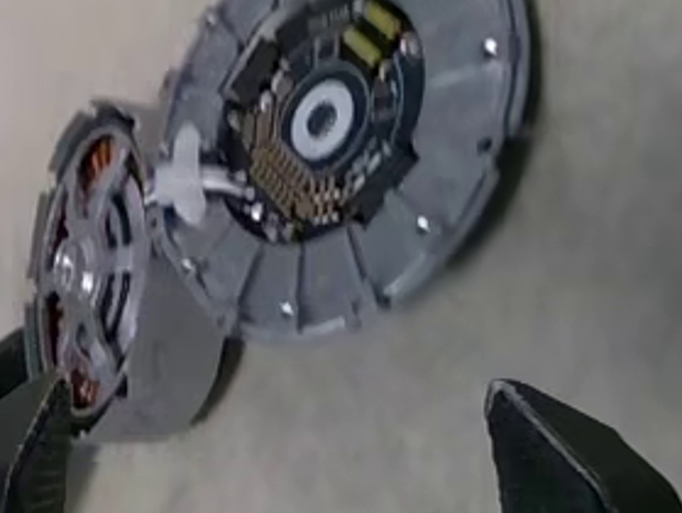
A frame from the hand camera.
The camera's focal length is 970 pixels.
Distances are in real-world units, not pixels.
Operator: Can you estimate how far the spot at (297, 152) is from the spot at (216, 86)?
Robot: They're about 3.2 centimeters apart.
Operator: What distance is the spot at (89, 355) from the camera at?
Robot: The depth is 24.9 centimeters.
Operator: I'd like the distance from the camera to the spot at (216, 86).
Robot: It's 21.4 centimeters away.
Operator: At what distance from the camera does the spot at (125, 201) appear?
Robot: It's 24.0 centimeters away.
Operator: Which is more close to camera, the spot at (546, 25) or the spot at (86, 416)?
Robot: The closer one is the spot at (546, 25).
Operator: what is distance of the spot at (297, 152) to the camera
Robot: Its depth is about 19.5 centimeters.
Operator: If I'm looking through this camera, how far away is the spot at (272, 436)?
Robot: The spot at (272, 436) sits about 21.8 centimeters away.
